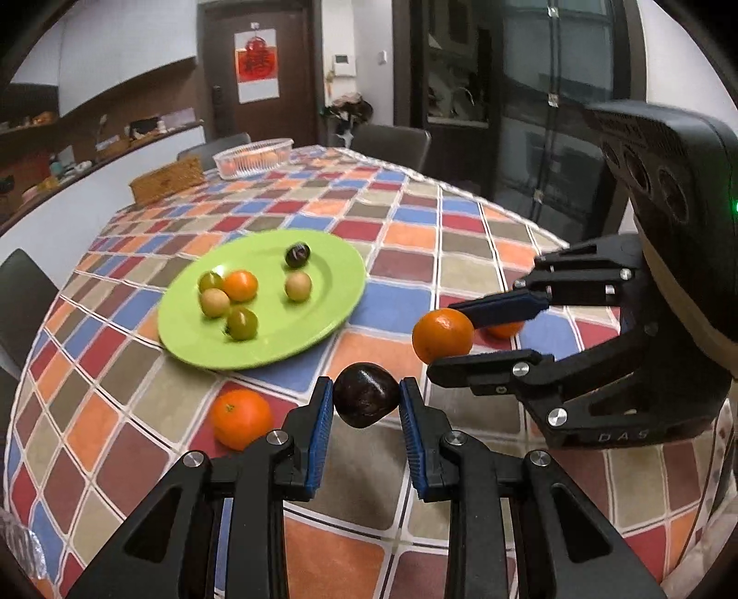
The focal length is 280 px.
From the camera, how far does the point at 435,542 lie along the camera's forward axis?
0.381ft

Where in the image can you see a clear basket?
(252, 158)

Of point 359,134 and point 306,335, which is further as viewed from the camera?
point 359,134

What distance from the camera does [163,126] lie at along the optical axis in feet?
4.091

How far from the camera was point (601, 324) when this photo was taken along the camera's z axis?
0.238 metres

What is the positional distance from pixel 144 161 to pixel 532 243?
2048mm

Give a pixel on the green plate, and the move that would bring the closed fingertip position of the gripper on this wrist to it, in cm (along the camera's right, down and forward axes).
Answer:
(332, 318), offset (-2.6, -3.1, 9.5)

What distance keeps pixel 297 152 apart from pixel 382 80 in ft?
4.134

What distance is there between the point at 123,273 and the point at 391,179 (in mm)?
579

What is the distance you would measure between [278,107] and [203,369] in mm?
2457

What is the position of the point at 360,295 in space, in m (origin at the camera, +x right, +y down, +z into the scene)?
(-0.005, -0.016, 0.246)

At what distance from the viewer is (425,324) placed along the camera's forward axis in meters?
0.146

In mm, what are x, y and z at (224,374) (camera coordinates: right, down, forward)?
(-114, 49, 206)

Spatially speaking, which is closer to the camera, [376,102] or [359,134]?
[359,134]

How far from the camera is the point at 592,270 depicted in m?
0.114

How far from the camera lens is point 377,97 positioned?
1686mm

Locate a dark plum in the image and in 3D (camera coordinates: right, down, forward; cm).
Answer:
(366, 400), at (0.0, 3.5, 11.1)

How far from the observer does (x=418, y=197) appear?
1.642 ft

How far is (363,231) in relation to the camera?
387mm

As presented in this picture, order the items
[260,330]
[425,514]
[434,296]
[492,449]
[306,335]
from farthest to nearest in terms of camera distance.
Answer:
[434,296] > [260,330] > [306,335] > [492,449] > [425,514]
